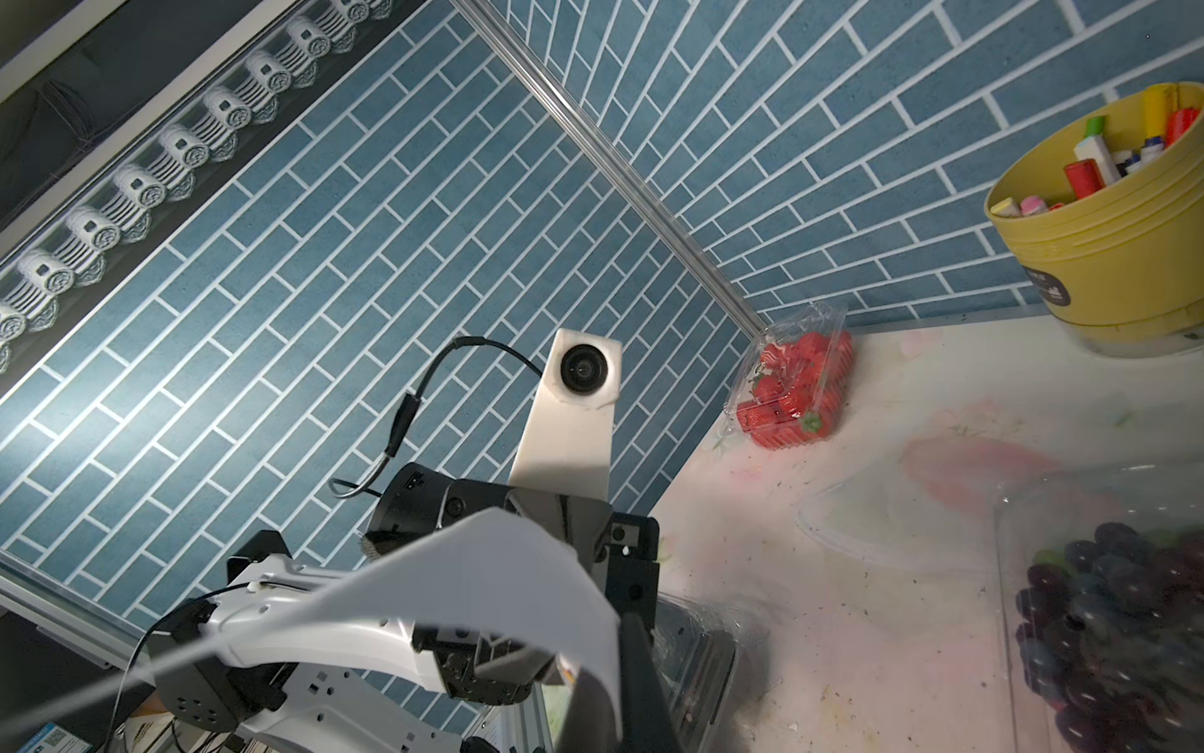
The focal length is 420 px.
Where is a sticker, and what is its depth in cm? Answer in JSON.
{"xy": [1051, 288], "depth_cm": 34.6}
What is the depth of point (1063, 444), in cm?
34.8
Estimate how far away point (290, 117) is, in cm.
62.7
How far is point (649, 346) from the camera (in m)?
0.820
